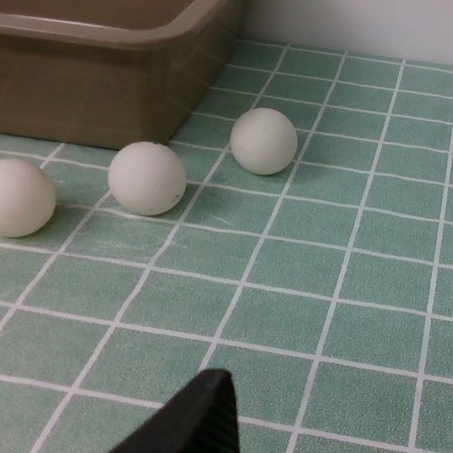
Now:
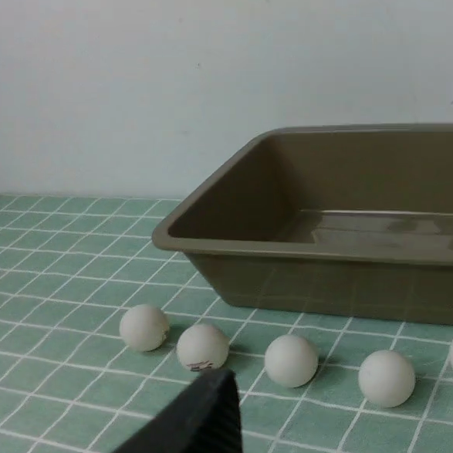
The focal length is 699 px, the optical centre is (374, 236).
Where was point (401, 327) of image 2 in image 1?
[58, 149]
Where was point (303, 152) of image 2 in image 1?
out of view
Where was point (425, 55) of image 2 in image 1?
out of view
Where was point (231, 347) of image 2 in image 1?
out of view
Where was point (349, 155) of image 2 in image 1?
out of view
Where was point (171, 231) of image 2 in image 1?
out of view
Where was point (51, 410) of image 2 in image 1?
out of view
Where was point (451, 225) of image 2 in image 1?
hidden
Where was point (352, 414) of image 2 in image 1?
out of view
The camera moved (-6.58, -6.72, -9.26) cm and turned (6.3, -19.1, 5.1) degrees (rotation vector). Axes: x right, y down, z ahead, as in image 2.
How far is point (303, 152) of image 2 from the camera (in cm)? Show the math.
Match in image 1: out of view, so can't triangulate
Estimated depth ≈ 72.9 cm
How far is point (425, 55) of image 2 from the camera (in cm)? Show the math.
Match in image 1: out of view, so can't triangulate
Estimated depth ≈ 65.4 cm
